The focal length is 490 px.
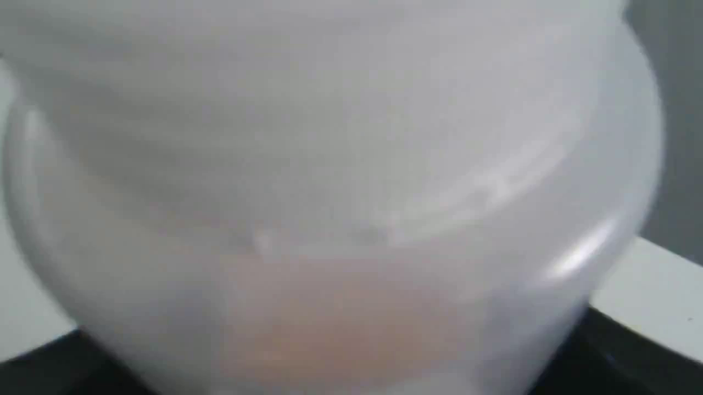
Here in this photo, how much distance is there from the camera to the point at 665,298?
1.188 ft

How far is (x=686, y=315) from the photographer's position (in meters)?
0.351

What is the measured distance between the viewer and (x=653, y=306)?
0.356 metres

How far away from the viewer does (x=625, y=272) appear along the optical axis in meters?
0.382

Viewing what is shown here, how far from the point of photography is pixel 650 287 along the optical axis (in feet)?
1.214

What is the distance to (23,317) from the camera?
32.7 cm

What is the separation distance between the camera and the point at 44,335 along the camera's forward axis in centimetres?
31.8

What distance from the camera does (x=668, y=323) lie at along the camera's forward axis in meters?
0.345

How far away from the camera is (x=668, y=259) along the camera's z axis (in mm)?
394
